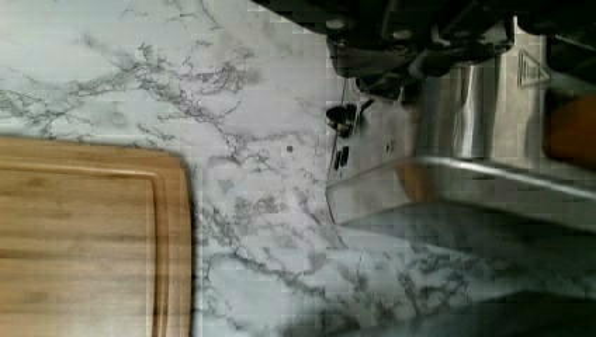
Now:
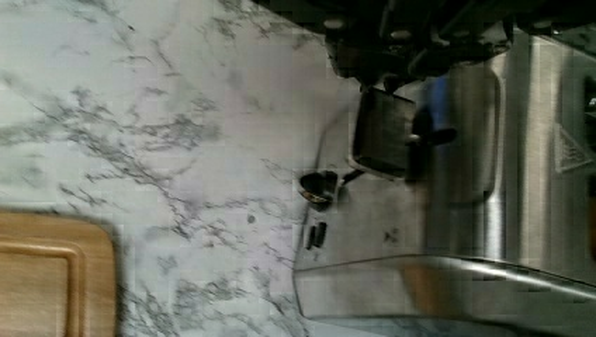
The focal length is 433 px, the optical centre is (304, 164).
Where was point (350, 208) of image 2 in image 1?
[364, 130]
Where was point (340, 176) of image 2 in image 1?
[359, 107]
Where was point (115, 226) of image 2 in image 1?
[184, 156]
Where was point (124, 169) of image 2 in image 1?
[185, 110]
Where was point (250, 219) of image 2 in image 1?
[289, 149]
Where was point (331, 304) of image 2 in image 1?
[352, 208]
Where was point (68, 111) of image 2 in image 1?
[137, 65]
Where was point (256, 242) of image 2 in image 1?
[295, 167]
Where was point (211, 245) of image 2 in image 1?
[259, 170]
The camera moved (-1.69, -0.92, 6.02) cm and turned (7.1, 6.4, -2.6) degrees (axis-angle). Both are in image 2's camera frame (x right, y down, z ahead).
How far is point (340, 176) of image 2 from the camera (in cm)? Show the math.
In image 1: (359, 107)
Lens distortion: small
With the camera's turn undone = (359, 107) rotated by (-7.1, -6.4, 2.6) degrees = (311, 163)
Shift in x = 311 - 340 = -29 px
Pixels from centre = 311 - 304 = 7 px
Depth = (focal length * move right - pixels from centre * move ahead) / shift = (433 * (-1.69) - 7 * 6.02) / (-29) = (-731.77 - 42.14) / (-29) = -773.91 / (-29) = 26.7 cm
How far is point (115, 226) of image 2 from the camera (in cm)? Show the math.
In image 1: (184, 156)
Lens distortion: small
With the camera's turn undone = (184, 156) rotated by (-7.1, -6.4, 2.6) degrees = (129, 204)
Shift in y = 204 - 226 = -22 px
Pixels from centre = 204 - 164 = 40 px
Depth = (focal length * move down - pixels from centre * move ahead) / shift = (433 * (-0.92) - 40 * 6.02) / (-22) = (-398.36 - 240.8) / (-22) = -639.16 / (-22) = 29.1 cm
